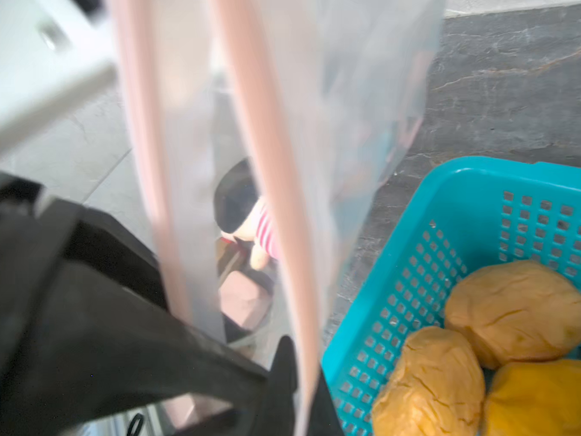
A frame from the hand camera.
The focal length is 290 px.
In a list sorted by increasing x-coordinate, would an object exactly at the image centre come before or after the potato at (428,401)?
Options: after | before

before

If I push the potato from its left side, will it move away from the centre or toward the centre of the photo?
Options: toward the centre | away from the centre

away from the centre

